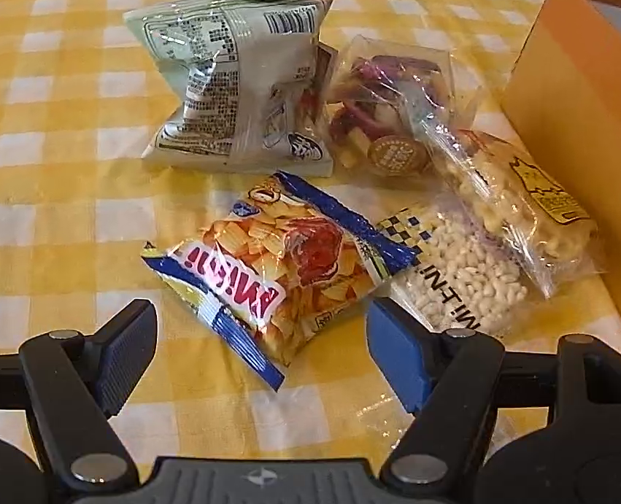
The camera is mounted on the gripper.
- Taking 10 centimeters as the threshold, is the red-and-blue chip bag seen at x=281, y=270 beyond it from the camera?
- yes
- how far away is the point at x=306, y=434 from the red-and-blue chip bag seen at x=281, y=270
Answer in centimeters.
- Roughly 6.8 centimeters.
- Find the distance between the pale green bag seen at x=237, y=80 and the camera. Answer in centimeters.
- Somewhere near 22.0 centimeters.
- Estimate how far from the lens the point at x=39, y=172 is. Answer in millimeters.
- Approximately 264 millimeters.
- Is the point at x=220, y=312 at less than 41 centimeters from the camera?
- yes
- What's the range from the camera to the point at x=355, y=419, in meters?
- Roughly 0.223 meters.
